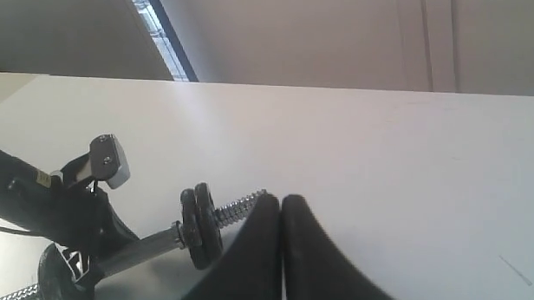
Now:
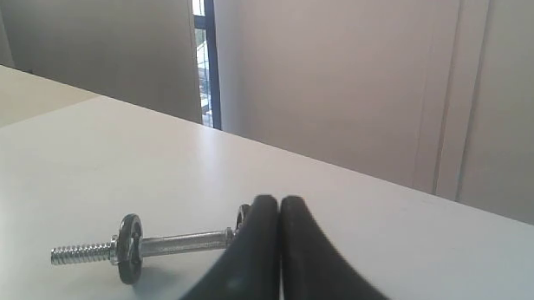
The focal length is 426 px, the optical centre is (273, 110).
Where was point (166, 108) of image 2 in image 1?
[123, 62]
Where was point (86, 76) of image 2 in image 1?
[31, 50]
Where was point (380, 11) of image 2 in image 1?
out of view
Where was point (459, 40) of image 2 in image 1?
out of view
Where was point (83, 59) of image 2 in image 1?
[19, 32]
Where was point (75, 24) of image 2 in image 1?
out of view
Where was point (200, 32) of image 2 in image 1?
out of view
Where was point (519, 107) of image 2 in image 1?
out of view
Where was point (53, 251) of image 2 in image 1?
out of view
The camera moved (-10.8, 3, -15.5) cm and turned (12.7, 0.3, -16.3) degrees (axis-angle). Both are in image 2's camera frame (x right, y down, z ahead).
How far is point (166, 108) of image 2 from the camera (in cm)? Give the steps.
In image 1: (123, 62)
Lens distortion: small
With the camera's turn undone = (123, 62) rotated by (-12.7, -0.3, 16.3) degrees = (128, 115)
Parallax in x = 128 - 166 = -38 px
Pixels from centre = 128 - 273 = -145 px
Depth = (focal length × move right - pixels from centre × move ahead) / parallax = (426 × (-10.8) - (-145) × (-15.5)) / (-38) = (-4600.8 - 2247.5) / (-38) = -6848.3 / (-38) = 180.2 cm
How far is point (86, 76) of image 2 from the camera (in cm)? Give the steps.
In image 1: (31, 50)
Lens distortion: small
With the camera's turn undone = (31, 50) rotated by (-12.7, -0.3, 16.3) degrees = (47, 79)
Parallax in x = 47 - 86 = -39 px
Pixels from centre = 47 - 273 = -226 px
Depth = (focal length × move right - pixels from centre × move ahead) / parallax = (426 × (-10.8) - (-226) × (-15.5)) / (-39) = (-4600.8 - 3503) / (-39) = -8103.8 / (-39) = 207.8 cm
